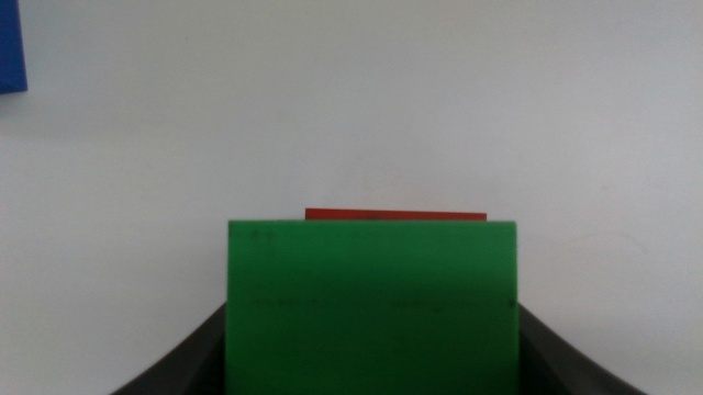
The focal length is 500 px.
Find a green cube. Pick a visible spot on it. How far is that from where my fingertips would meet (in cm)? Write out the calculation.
Where the fingertips would meet: at (374, 334), depth: about 11.9 cm
Green cube: at (372, 305), depth: about 8.3 cm
Forward = object depth - fingertip depth = 8.3 - 11.9 = -3.6 cm
Right of the fingertips: about -0.3 cm
Down from the fingertips: about -1.4 cm
Distance = sqrt(forward^2 + right^2 + down^2) = sqrt((-3.6)^2 + (-0.3)^2 + (-1.4)^2) = 3.9 cm
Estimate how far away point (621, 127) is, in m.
0.176
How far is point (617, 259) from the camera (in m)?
0.172
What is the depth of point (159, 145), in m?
0.174
